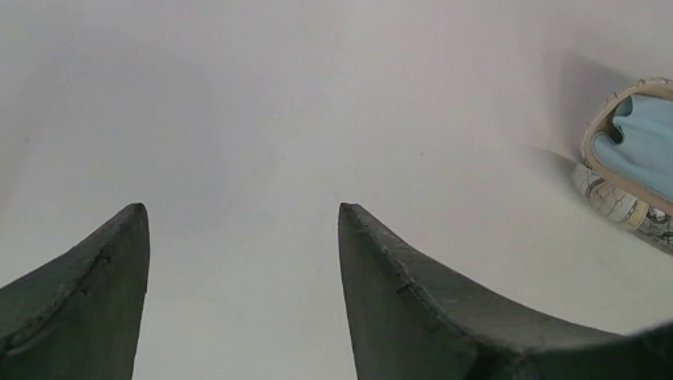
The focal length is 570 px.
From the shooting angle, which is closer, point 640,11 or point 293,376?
point 293,376

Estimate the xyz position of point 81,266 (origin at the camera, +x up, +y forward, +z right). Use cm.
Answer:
(-1.4, 9.6, -4.5)

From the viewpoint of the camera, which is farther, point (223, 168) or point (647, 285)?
point (647, 285)

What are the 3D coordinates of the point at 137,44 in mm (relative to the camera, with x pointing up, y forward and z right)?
(72, 268, -99)

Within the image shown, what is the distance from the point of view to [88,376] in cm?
8.8

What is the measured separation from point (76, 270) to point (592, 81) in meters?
0.35

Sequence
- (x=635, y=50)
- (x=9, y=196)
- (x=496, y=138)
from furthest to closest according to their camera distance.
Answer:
1. (x=635, y=50)
2. (x=496, y=138)
3. (x=9, y=196)

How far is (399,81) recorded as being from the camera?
317mm

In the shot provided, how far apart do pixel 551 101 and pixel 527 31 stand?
0.05 m

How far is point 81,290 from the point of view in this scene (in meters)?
0.09

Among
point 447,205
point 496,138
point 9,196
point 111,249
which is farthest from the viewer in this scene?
point 496,138

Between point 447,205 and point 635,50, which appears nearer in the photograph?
point 447,205

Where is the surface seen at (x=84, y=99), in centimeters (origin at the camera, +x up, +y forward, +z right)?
(4.2, 25.2, -11.8)

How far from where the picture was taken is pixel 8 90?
0.786ft

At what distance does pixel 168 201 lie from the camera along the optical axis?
25.5 cm

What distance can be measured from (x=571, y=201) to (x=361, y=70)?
0.450 feet

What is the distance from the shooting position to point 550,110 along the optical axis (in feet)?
1.15

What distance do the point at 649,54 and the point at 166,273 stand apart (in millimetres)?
332

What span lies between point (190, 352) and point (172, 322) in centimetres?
1.5

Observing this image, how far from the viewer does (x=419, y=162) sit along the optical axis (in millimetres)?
308

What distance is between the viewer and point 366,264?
0.380ft

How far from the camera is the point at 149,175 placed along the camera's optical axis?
25.4 cm

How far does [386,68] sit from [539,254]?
0.417ft
